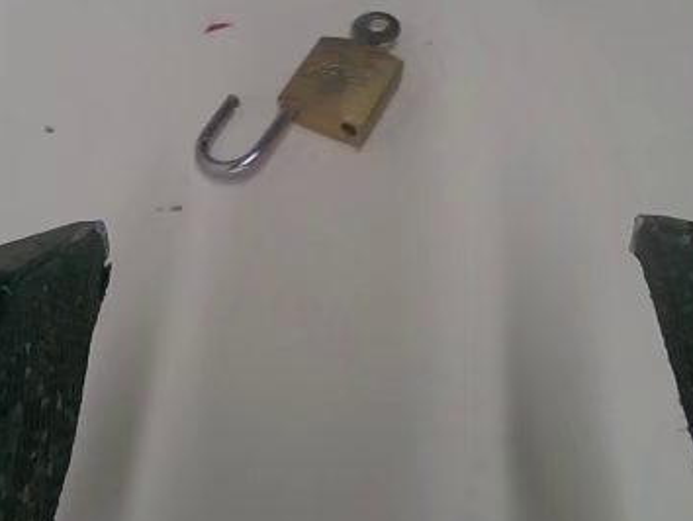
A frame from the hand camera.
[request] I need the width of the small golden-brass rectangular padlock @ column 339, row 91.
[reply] 24 mm
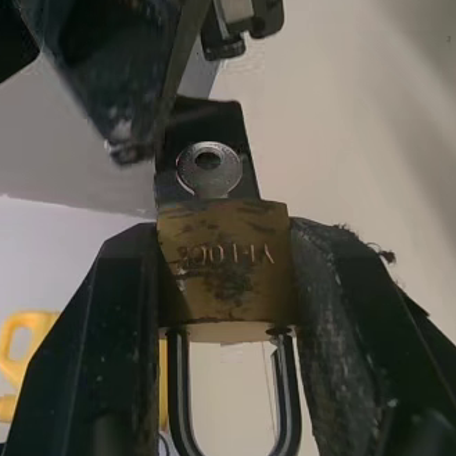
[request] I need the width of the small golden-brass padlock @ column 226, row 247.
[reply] 20 mm
